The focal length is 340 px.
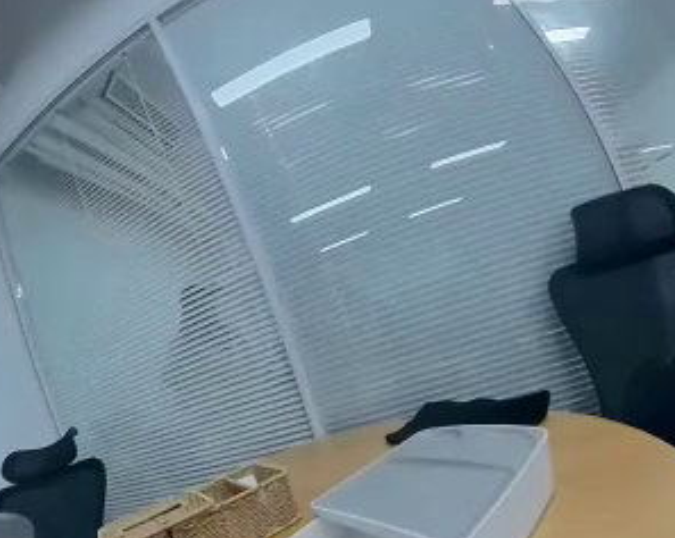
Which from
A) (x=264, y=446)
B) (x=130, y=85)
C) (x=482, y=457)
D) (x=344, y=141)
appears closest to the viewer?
(x=482, y=457)

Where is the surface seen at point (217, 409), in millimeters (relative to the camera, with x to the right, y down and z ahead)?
(-347, 409, 916)

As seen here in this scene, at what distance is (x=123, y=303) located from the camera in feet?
3.276

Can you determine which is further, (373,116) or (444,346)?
(373,116)

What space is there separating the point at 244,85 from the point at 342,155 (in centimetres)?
39.2

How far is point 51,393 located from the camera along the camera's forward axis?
968 mm

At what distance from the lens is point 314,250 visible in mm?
978

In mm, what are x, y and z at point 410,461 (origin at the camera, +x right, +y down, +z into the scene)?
(106, 235, 406)

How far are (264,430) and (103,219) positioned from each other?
0.914m

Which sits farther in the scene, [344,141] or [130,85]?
[130,85]

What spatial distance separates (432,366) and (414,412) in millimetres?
129

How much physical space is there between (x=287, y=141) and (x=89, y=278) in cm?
79.8

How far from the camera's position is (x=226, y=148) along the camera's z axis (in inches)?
41.21

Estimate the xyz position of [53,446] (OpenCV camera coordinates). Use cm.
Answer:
(-85.6, 49.4, 70.5)

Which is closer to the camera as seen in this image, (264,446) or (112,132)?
(264,446)

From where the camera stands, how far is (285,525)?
0.413 meters

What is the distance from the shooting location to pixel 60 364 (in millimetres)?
984

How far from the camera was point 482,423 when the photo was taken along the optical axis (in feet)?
2.062

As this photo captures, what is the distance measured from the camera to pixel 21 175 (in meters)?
1.139

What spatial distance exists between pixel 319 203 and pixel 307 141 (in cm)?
18.6

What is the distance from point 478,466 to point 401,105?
0.942 meters

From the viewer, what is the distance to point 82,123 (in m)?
1.131

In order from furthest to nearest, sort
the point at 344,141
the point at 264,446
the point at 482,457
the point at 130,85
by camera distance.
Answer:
the point at 130,85
the point at 344,141
the point at 264,446
the point at 482,457
